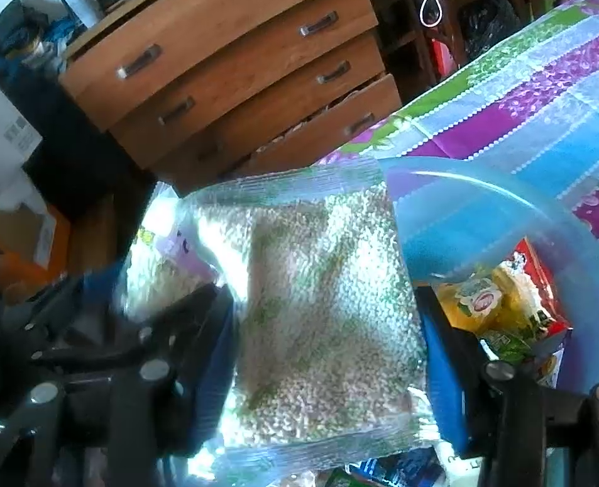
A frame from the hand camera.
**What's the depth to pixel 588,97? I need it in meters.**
Estimated at 0.395 m.

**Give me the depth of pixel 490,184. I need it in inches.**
Roughly 10.7 in.

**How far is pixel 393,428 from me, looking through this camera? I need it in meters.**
I'd say 0.097 m.

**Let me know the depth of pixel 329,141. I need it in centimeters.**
I'd say 120.3 cm.

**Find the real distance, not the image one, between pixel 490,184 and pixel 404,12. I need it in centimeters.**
Somewhere around 114.3 cm.

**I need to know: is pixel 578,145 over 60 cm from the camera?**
no

